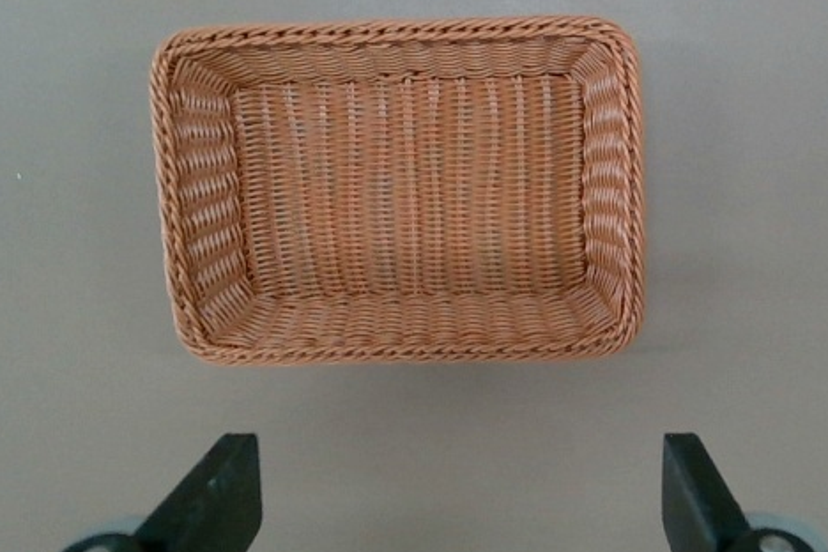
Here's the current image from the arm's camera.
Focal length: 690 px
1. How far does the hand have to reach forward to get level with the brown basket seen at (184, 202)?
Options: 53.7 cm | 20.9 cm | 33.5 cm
33.5 cm
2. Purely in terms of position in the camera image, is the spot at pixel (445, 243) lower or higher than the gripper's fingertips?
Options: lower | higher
higher
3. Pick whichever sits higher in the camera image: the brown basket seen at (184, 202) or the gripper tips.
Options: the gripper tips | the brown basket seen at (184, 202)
the brown basket seen at (184, 202)
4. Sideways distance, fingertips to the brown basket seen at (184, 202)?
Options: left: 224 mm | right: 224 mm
left: 224 mm
